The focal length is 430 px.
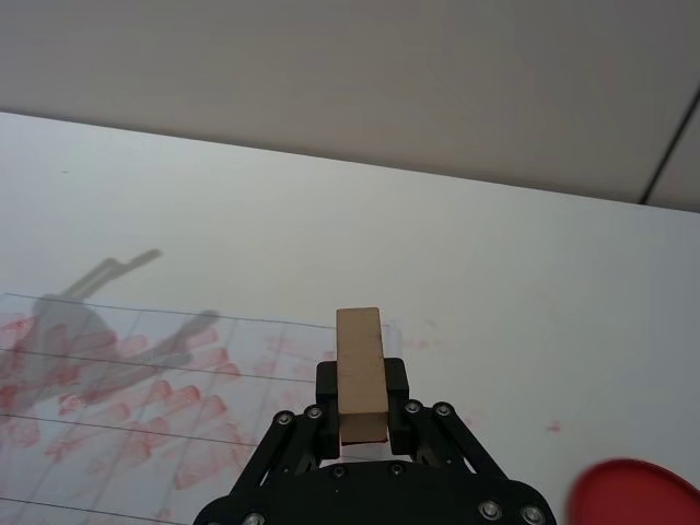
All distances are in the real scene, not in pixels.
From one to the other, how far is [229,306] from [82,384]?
0.319 ft

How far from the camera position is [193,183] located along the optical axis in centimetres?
37.3

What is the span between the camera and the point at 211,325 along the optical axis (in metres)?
0.283

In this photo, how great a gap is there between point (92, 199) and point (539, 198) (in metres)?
0.378

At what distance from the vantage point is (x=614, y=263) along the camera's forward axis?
31.3 cm

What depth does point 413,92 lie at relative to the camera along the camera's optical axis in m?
0.378

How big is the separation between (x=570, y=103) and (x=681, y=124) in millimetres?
82

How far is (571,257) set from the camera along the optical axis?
316mm

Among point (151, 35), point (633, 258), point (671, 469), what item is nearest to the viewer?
point (671, 469)

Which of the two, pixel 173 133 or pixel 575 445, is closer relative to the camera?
pixel 575 445

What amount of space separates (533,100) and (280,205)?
22.5 centimetres

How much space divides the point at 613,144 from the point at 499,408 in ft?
0.805

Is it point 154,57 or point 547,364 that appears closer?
point 547,364

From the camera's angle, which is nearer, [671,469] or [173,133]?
[671,469]

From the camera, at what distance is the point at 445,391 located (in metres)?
0.252

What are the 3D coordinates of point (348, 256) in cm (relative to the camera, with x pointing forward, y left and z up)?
(31.7, 0.3, 0.4)

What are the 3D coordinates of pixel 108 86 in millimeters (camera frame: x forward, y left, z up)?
(439, 251, 181)

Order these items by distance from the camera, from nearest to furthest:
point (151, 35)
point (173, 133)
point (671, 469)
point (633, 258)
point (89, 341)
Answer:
point (671, 469), point (89, 341), point (633, 258), point (151, 35), point (173, 133)

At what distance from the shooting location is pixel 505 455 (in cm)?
22.9

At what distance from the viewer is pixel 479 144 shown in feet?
1.265

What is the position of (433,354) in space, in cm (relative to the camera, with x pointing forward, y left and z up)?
(26.7, -5.1, -5.7)

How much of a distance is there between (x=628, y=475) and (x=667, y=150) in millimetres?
258

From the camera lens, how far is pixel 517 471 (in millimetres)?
223
